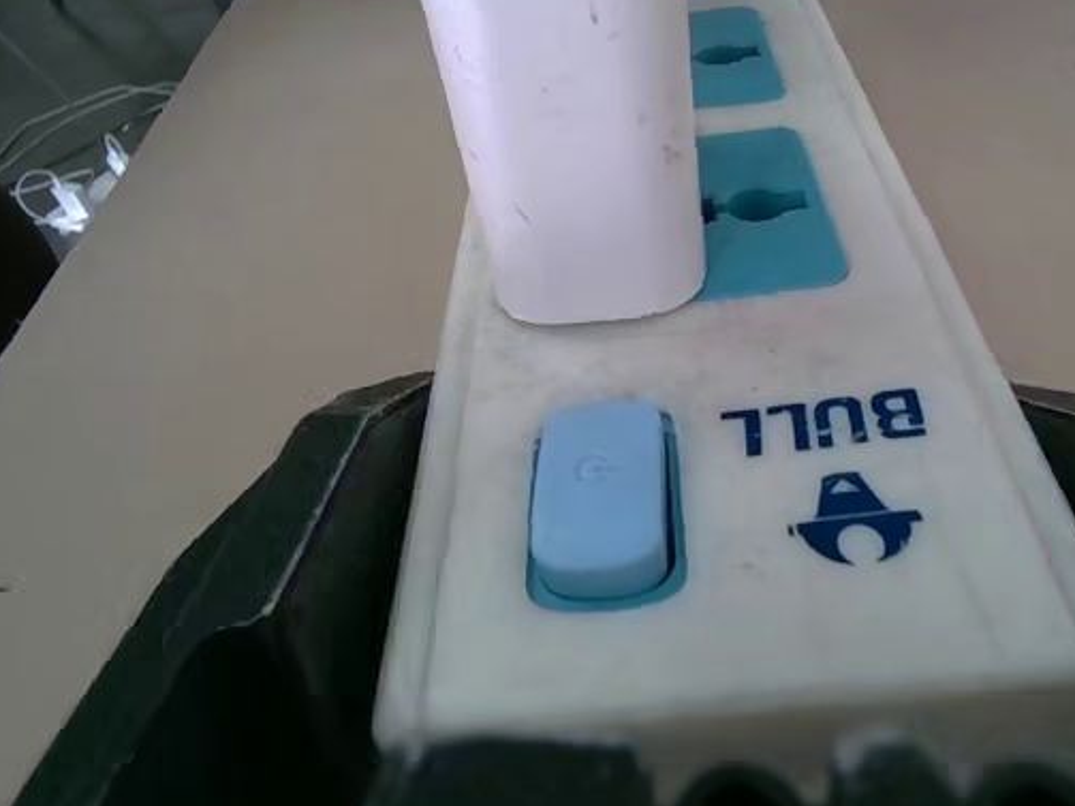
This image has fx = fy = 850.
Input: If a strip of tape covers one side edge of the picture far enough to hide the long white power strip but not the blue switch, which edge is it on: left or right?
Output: Right.
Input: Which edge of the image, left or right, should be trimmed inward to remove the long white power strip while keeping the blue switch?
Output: Right.
